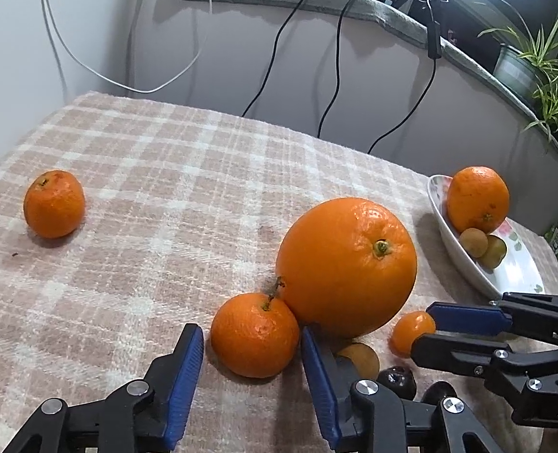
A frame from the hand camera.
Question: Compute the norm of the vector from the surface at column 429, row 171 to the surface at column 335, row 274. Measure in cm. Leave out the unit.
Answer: 56.2

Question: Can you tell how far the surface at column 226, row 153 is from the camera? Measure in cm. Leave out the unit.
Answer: 24.0

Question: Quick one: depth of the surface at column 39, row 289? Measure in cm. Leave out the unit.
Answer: 10.9

